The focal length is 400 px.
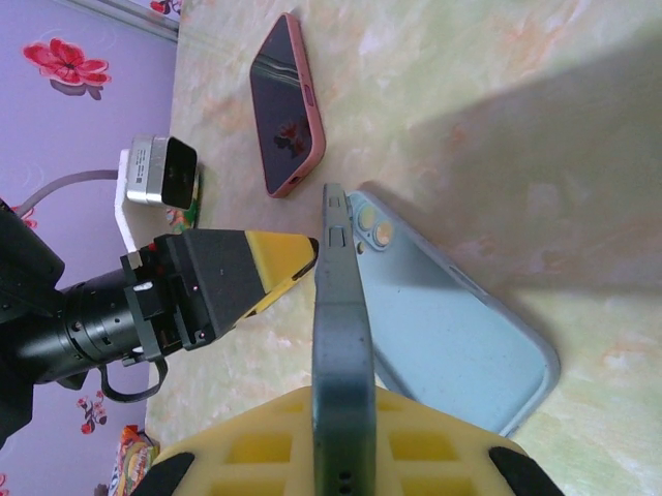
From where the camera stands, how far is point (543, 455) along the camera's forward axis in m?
0.15

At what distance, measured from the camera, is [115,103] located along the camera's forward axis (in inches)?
27.24

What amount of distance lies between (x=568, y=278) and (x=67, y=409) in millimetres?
748

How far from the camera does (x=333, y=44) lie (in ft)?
0.97

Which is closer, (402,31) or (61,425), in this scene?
(402,31)

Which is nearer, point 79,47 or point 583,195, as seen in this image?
point 583,195

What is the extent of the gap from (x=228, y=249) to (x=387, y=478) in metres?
0.17

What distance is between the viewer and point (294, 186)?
31.5 centimetres

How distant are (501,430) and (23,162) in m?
0.74

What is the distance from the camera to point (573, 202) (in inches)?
6.06

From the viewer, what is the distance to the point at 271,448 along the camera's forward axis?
7.0 centimetres

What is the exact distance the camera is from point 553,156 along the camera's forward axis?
0.528 feet

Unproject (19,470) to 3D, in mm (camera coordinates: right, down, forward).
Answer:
(-471, 333, 599)

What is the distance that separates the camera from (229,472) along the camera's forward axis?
2.35 inches

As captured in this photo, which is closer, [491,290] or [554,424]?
[554,424]

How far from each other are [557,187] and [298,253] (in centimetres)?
13.2

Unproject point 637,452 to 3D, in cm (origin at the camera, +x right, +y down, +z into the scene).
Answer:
(10.0, 6.7, 13.1)

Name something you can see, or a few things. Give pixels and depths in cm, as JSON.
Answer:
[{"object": "case", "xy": [456, 331], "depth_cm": 18.8}, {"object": "pink-cased phone", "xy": [284, 103], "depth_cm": 32.1}, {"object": "dark green phone", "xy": [340, 300], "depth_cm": 6.9}]
